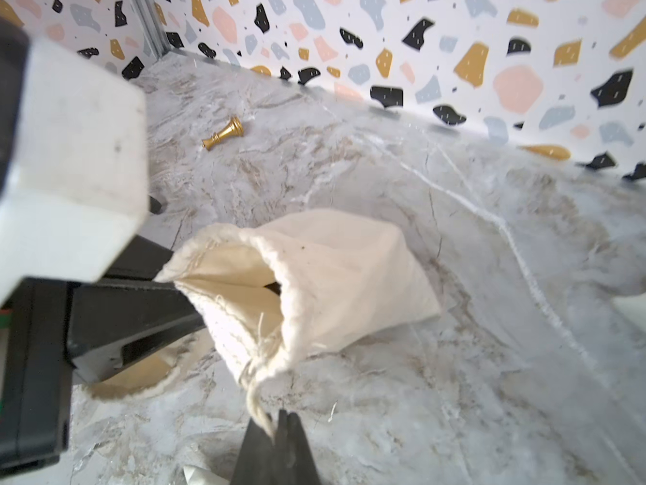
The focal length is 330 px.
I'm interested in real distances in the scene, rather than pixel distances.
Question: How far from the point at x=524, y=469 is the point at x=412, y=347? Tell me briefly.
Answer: It's about 119 millimeters.

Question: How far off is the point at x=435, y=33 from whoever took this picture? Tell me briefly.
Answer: 462 millimeters, roughly.

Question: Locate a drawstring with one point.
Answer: x=256, y=404

